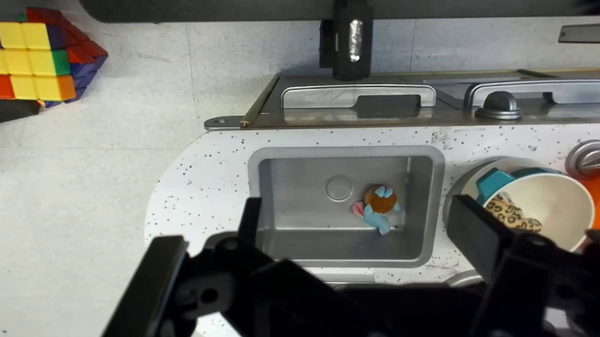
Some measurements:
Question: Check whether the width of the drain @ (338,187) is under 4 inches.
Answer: yes

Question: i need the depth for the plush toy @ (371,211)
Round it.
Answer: 21 inches

